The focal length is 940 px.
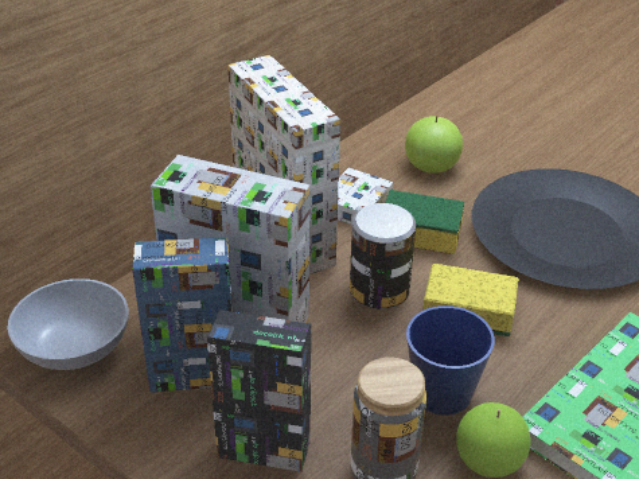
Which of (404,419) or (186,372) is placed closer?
(404,419)

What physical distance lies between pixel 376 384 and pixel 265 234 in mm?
196

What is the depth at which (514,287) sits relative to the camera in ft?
3.610

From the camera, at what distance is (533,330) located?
109.7cm

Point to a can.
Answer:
(381, 256)

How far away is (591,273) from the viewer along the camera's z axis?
1163mm

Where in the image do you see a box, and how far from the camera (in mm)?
(288, 143), 1053 mm

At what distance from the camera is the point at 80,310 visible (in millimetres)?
1098

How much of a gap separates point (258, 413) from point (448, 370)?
0.636ft

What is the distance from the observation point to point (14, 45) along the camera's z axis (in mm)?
1261

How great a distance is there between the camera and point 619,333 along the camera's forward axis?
3.483 ft

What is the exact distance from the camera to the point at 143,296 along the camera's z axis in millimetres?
932

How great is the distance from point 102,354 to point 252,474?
0.214 meters

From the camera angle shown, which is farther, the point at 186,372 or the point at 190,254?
the point at 186,372

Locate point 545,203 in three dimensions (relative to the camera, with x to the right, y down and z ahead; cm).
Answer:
(31.4, -5.0, 128.7)

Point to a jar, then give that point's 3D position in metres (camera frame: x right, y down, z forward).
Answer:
(388, 425), at (0.062, 0.168, 0.846)

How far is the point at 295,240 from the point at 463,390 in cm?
23.4

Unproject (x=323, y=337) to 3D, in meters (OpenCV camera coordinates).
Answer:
(0.005, 0.113, 1.086)

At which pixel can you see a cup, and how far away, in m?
(449, 346), 1.023 m

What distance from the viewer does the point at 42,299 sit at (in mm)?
1083
